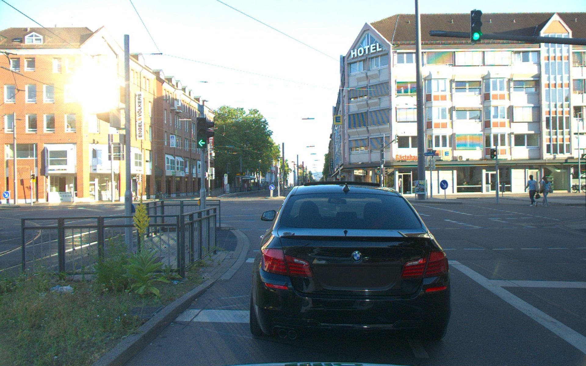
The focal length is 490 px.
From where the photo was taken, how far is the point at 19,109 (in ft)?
185

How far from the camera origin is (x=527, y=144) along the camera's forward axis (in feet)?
197

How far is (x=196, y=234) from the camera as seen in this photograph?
27.8 ft

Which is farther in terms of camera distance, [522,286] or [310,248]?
[522,286]

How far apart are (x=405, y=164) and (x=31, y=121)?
46267mm

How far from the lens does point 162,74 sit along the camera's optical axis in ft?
256

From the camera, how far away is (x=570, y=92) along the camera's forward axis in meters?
56.7

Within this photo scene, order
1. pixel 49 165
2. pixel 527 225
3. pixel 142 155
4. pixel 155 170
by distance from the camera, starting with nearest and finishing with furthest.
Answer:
pixel 527 225, pixel 49 165, pixel 142 155, pixel 155 170

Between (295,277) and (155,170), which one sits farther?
(155,170)

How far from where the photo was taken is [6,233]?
16.9 m

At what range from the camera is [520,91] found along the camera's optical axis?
2255 inches

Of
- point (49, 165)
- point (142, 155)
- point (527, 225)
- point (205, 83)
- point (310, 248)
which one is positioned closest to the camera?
point (310, 248)

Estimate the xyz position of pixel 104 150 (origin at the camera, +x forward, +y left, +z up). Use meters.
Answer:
(57.80, 22.64, 3.27)

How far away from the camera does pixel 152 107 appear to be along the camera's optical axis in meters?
70.1

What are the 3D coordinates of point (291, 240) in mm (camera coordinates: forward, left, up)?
(3835, 50, -452)

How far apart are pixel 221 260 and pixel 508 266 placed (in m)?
5.26

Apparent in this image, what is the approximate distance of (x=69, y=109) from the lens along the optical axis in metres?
56.6

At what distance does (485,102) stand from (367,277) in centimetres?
5783

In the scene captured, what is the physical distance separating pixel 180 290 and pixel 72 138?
183 ft

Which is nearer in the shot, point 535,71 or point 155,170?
point 535,71

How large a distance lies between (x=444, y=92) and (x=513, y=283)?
52138 millimetres

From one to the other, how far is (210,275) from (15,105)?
58.6 m

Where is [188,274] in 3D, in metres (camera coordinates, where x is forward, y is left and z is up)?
(7.92, 1.76, -1.45)
